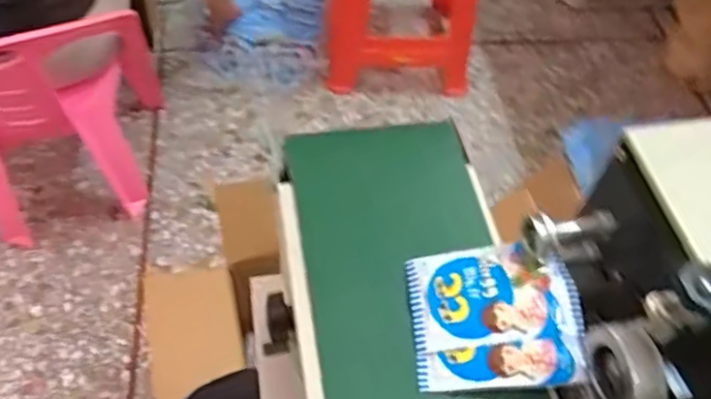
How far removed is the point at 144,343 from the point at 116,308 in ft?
0.34

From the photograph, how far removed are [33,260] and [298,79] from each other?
790 mm

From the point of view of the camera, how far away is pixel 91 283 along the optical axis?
1.36 m

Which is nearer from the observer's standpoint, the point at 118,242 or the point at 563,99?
the point at 118,242

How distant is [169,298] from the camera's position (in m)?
1.35

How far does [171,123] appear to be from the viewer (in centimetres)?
166.7

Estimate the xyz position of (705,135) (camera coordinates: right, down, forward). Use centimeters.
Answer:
(21.3, -3.9, 39.1)

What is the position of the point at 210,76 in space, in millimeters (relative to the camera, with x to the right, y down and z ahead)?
(-394, -333, 1746)

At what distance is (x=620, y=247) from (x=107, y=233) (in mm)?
1249

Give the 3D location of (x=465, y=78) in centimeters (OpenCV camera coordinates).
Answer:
(30.1, -33.0, 175.6)

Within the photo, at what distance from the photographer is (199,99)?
1.73 metres

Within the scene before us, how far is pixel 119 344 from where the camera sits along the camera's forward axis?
1.29 m

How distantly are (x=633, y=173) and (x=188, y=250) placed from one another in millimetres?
1185

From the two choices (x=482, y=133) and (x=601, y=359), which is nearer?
(x=601, y=359)

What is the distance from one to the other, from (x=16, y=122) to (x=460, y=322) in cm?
97.5

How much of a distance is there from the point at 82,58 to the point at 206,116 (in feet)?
1.71

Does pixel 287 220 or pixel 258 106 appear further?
pixel 258 106

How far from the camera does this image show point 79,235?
4.747 ft

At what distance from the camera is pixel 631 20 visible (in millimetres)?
2016

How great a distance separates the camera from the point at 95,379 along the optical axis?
1251mm

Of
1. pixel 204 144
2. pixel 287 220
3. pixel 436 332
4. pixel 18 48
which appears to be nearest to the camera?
pixel 436 332

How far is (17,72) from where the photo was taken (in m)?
0.97

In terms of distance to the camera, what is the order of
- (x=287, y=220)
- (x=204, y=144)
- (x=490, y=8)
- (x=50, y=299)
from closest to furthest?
(x=287, y=220)
(x=50, y=299)
(x=204, y=144)
(x=490, y=8)
